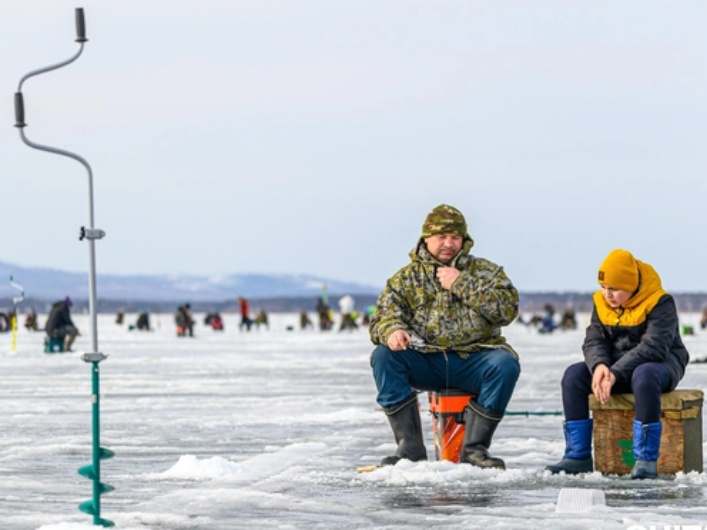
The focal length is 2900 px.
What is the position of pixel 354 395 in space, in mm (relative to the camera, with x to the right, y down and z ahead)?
(8, 1497, 33248)

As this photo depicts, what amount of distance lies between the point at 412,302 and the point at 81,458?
2895 millimetres

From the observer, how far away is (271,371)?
1864 inches

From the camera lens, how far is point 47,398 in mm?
32368

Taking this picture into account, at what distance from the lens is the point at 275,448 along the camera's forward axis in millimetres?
19797

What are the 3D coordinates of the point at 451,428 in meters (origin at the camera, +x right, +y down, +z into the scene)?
(0.57, 0.95, 16.88)

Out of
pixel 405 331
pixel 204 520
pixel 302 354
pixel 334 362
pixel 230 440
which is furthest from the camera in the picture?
pixel 302 354

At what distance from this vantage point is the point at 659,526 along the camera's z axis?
12058 millimetres

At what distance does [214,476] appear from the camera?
16136 millimetres

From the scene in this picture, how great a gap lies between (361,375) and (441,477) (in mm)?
28397

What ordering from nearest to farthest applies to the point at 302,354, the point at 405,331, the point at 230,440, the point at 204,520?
the point at 204,520 < the point at 405,331 < the point at 230,440 < the point at 302,354

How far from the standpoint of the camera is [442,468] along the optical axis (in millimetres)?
16074

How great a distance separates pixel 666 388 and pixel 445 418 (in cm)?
139

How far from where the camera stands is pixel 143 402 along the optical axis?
30573mm

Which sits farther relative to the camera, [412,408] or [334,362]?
[334,362]

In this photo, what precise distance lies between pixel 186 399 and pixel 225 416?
18.0 feet

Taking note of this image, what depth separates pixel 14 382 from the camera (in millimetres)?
40096

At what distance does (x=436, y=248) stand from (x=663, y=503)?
3.40 m

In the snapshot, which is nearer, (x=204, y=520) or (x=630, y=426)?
(x=204, y=520)

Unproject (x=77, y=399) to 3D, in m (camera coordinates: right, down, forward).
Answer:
(-3.02, 1.47, 31.68)

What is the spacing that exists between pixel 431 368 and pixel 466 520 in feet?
14.1

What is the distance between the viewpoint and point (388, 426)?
23.7 metres

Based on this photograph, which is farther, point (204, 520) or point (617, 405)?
point (617, 405)
